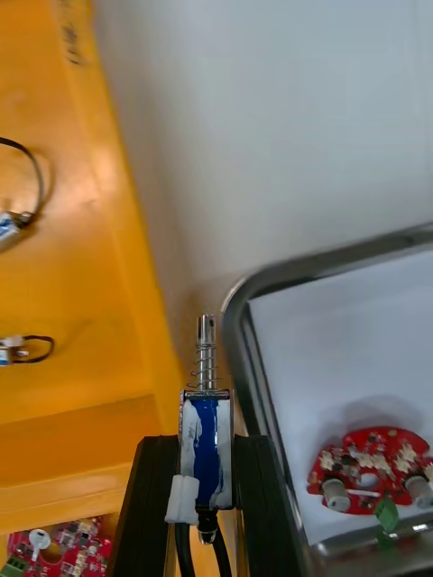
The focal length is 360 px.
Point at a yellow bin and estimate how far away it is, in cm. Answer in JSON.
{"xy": [74, 431], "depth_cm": 23.8}
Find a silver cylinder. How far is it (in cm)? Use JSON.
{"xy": [336, 496], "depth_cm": 25.2}
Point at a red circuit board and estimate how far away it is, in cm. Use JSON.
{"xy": [85, 547], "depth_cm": 26.6}
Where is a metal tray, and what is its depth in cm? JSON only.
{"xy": [409, 552], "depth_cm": 26.5}
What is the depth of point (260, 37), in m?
0.22
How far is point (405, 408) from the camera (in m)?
0.26
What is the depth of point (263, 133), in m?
0.23
